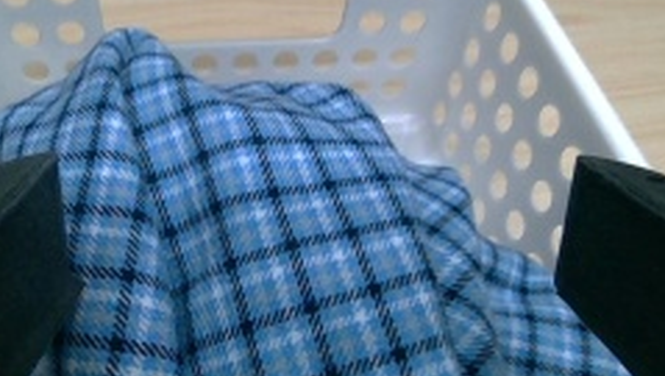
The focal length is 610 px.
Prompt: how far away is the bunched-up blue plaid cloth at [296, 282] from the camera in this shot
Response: That's 100 millimeters.

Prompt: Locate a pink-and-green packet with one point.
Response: This photo doesn't show any pink-and-green packet.

